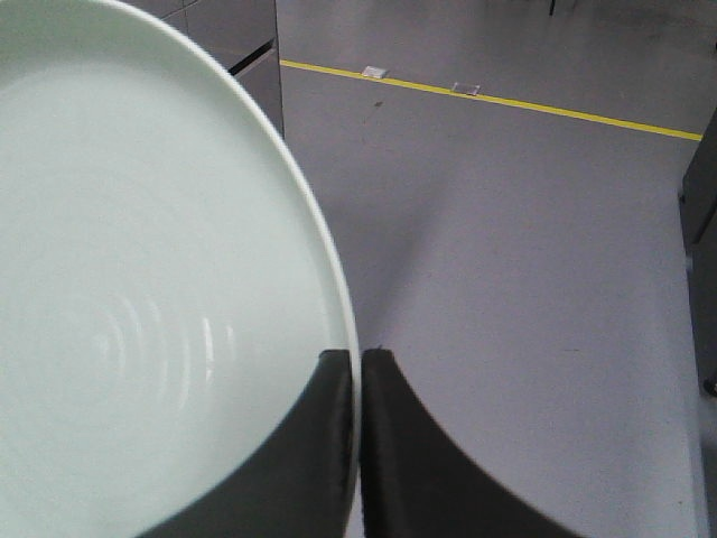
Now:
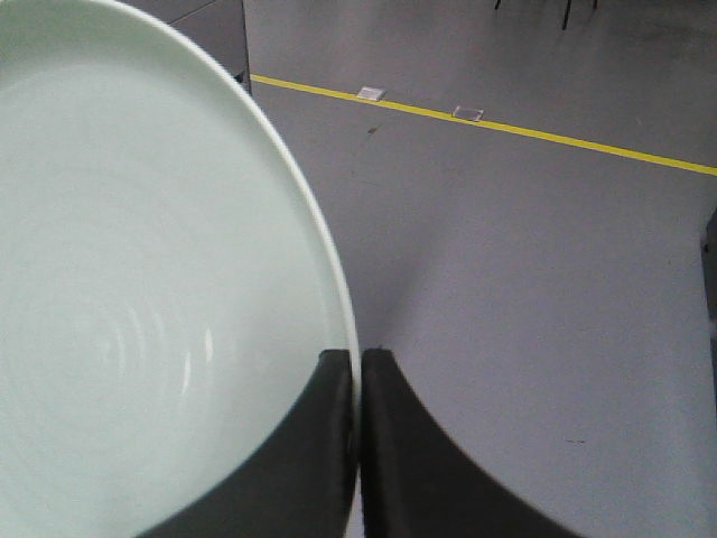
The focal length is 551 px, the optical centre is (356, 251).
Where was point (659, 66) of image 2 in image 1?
[641, 47]
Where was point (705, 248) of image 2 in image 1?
[682, 199]
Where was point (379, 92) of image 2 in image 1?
[382, 71]
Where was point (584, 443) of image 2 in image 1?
[577, 354]
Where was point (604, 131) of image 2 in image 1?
[591, 103]
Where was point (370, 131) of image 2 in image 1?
[376, 105]
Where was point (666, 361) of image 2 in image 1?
[648, 290]
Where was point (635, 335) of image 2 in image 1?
[621, 271]
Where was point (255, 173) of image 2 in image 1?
moved
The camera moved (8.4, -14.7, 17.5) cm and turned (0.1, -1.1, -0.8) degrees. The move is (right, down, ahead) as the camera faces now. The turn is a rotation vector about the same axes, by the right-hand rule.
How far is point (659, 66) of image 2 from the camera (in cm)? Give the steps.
Same point in image 1: (641, 47)
Lens distortion: small
Corrected for the turn = (641, 47) rotated by (-0.1, 1.1, 0.8) degrees = (657, 50)
Disparity in y = 50 - 66 = -16 px
Pixels from centre = 50 - 251 = -201 px
Depth = (focal length × move down - pixels from centre × move ahead) / disparity = (551 × (-14.7) - (-201) × 17.5) / (-16) = (-8099.7 - (-3517.5)) / (-16) = -4582.2 / (-16) = 286.4 cm
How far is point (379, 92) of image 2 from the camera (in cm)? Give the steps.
Same point in image 1: (382, 71)
Lens distortion: small
Corrected for the turn = (382, 71) rotated by (-0.1, 1.1, 0.8) degrees = (395, 72)
Disparity in y = 72 - 92 = -20 px
Pixels from centre = 72 - 251 = -179 px
Depth = (focal length × move down - pixels from centre × move ahead) / disparity = (551 × (-14.7) - (-179) × 17.5) / (-20) = (-8099.7 - (-3132.5)) / (-20) = -4967.2 / (-20) = 248.4 cm
